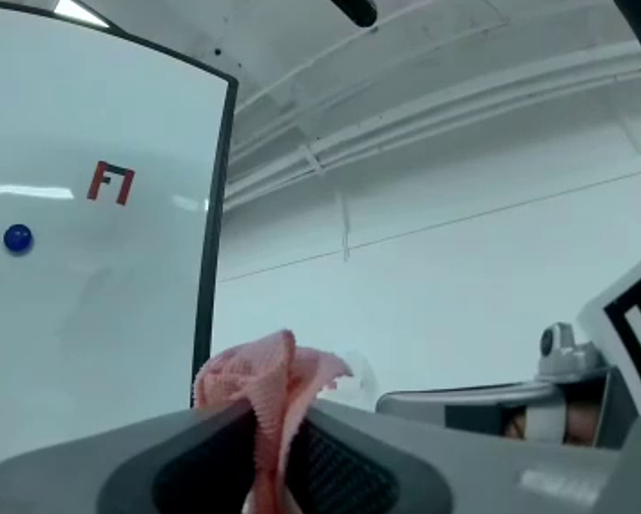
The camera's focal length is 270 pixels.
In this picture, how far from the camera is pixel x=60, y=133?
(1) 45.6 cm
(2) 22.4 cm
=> (2)
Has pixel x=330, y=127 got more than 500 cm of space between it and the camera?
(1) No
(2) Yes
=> (1)
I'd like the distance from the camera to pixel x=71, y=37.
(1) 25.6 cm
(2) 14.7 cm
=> (1)
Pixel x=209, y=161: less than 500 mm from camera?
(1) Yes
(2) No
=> (1)
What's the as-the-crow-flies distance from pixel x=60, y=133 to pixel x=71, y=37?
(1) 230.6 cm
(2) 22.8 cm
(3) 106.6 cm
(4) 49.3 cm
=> (2)
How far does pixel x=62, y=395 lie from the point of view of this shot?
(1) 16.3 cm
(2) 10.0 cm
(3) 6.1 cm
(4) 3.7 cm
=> (1)
